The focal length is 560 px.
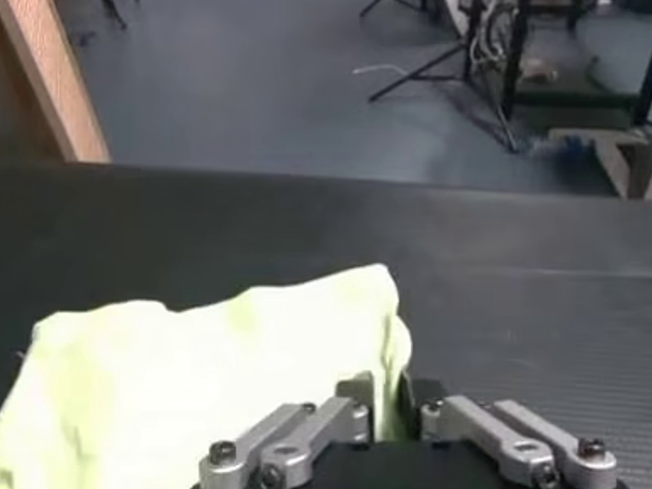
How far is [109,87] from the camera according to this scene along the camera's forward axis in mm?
2372

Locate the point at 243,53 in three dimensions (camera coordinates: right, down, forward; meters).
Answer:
(-0.377, -0.881, 2.622)

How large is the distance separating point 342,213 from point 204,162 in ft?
5.45

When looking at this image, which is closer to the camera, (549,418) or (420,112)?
(549,418)

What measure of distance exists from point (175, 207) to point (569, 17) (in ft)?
10.08

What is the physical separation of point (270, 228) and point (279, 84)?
2.17 metres

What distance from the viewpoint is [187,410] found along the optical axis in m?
0.24

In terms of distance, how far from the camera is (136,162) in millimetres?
1914

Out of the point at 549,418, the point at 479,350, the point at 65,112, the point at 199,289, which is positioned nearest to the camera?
the point at 549,418

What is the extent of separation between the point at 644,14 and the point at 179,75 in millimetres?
2437

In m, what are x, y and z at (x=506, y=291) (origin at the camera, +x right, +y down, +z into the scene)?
(0.086, 0.022, 0.261)

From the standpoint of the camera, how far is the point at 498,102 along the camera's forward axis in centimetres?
210.4

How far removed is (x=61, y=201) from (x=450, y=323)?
23.3cm

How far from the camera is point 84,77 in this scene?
97.00 inches

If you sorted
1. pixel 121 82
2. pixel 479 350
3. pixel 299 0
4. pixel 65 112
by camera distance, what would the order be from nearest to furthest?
pixel 479 350 < pixel 65 112 < pixel 121 82 < pixel 299 0

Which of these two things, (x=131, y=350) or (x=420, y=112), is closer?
(x=131, y=350)

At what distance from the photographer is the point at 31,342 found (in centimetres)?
25.2

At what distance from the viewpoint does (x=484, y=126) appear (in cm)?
199.5

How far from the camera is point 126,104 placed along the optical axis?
88.44 inches

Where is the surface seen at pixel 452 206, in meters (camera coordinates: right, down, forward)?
(0.072, -0.022, 0.313)

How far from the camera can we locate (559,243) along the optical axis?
285 mm

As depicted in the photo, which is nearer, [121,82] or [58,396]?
[58,396]

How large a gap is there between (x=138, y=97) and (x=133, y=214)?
215.8 cm
